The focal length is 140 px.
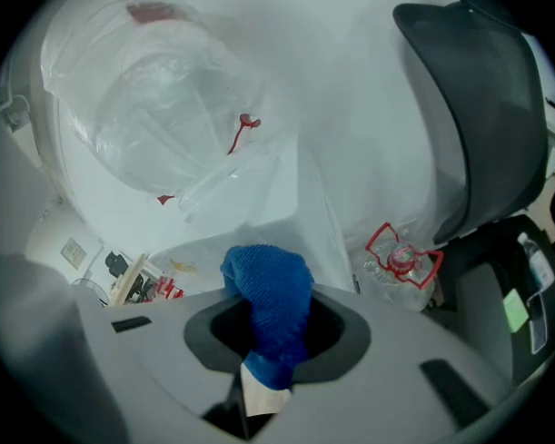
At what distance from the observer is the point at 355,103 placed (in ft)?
0.645

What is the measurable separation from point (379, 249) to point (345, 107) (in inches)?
14.01

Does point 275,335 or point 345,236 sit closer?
point 275,335

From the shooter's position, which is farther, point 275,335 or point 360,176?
point 360,176

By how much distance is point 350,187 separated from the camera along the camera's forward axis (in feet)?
1.094

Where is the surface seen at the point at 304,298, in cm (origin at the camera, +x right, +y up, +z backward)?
(1.6, -4.5, -7.5)

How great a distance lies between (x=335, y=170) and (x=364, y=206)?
0.510 ft

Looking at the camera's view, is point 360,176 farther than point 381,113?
Yes

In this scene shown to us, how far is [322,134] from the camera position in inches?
10.00

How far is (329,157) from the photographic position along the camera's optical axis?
0.942 ft

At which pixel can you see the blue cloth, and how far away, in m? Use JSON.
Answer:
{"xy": [271, 299], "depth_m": 0.072}

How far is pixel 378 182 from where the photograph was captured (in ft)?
1.014

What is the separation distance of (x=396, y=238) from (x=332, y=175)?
10.03 inches

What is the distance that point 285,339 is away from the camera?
6.4 centimetres

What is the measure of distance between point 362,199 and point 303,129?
251mm

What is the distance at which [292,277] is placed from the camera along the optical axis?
0.255ft

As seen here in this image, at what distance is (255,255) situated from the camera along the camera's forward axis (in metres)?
0.083

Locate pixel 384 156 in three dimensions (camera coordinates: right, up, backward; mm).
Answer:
(259, 154, -259)
